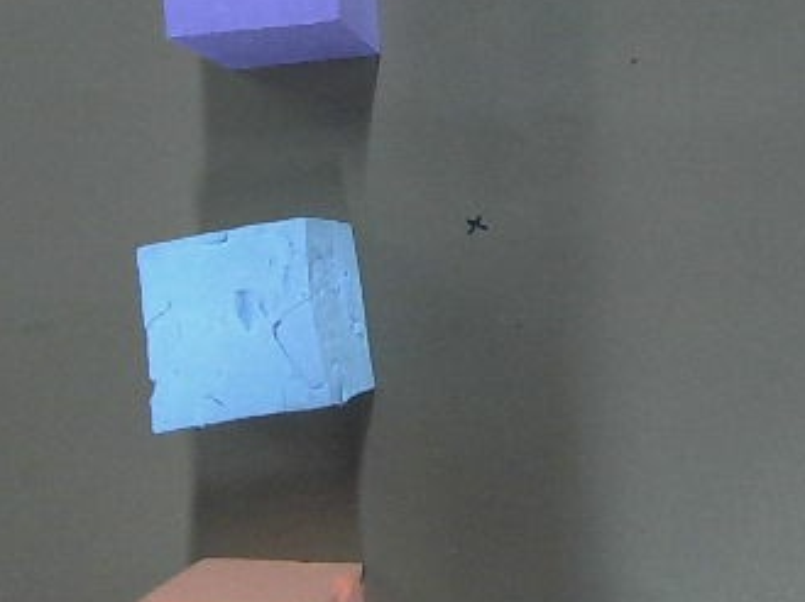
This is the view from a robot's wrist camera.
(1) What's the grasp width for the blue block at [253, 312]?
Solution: Around 3.0 inches
